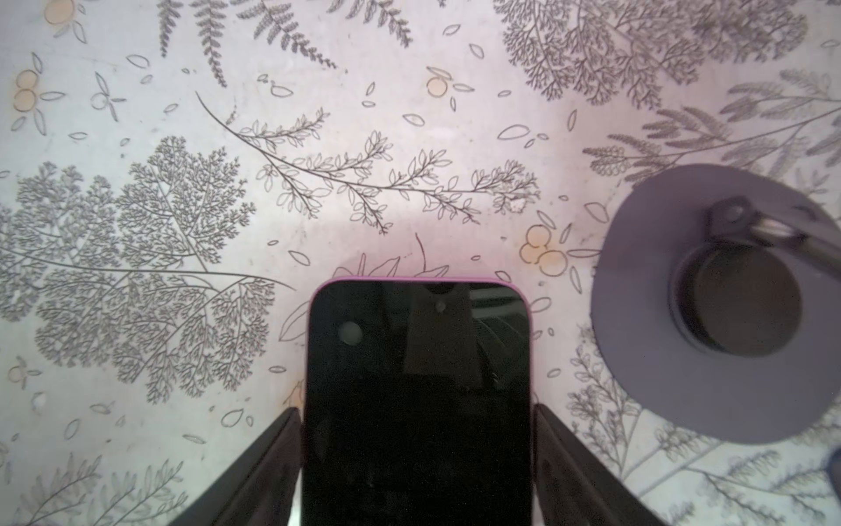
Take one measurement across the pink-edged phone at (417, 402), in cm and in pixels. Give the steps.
Actual size ≈ 7.1 cm
Edges: (305, 402), (529, 402)
Size in the image = 529 − 305 = 224 px
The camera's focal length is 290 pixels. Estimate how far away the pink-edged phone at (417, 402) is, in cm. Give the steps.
Distance from the camera = focal length × actual size / size in the image = 290 × 7.1 / 224 = 9.2 cm
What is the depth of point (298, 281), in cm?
10.6
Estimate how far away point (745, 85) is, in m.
0.10
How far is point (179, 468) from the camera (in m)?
0.10
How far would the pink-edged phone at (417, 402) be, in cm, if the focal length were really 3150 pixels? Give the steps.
Distance from the camera = focal length × actual size / size in the image = 3150 × 7.1 / 224 = 99.8 cm
